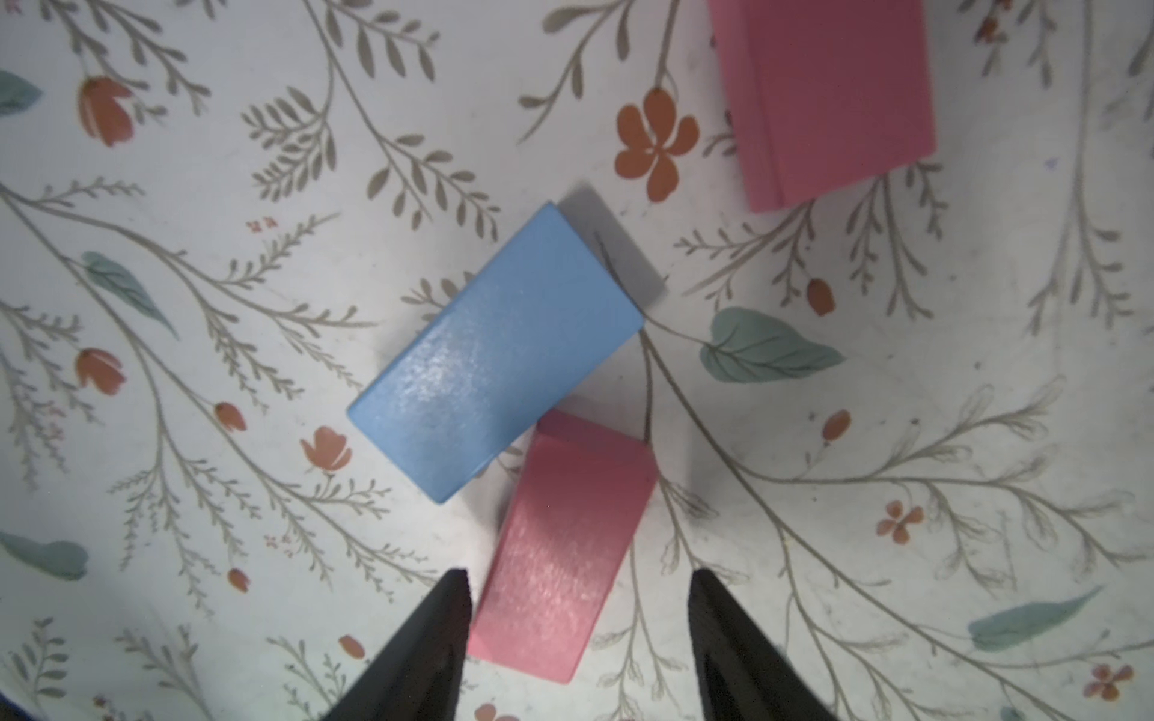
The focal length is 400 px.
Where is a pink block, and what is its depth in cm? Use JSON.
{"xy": [562, 548], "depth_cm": 9.2}
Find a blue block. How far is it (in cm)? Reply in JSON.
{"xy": [496, 350], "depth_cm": 8.1}
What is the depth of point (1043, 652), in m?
0.116
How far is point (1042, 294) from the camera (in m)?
0.091
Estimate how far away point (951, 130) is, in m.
0.084
